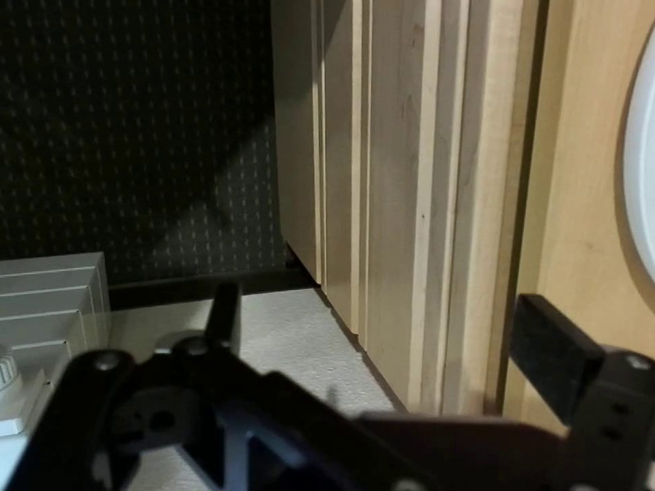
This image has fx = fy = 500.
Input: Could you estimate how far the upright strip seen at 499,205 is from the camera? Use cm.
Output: 29 cm
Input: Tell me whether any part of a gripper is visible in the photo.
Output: Yes, parts of a gripper are visible along the bottom of the photo.
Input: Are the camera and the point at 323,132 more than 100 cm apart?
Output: No
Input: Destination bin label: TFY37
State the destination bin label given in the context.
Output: The destination bin label is TFY37.
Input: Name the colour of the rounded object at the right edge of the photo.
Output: White
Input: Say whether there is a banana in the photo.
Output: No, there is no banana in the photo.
